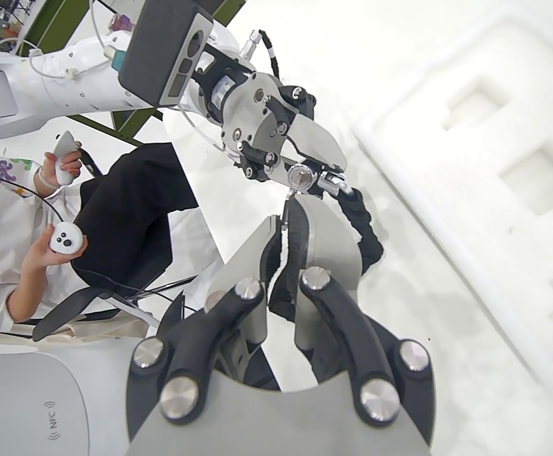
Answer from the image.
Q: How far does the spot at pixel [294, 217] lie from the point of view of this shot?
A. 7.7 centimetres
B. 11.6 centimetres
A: B
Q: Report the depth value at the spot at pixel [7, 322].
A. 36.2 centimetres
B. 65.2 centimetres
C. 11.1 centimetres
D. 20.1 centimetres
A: B
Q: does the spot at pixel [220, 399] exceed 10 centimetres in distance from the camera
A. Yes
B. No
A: B
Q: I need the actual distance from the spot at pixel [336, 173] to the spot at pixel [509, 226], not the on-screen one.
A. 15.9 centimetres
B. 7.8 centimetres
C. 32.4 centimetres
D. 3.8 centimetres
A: A
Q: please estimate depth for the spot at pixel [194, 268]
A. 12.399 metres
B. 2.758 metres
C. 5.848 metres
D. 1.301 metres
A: D
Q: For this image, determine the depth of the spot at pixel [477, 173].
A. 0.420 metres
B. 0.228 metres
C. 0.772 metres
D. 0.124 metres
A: B
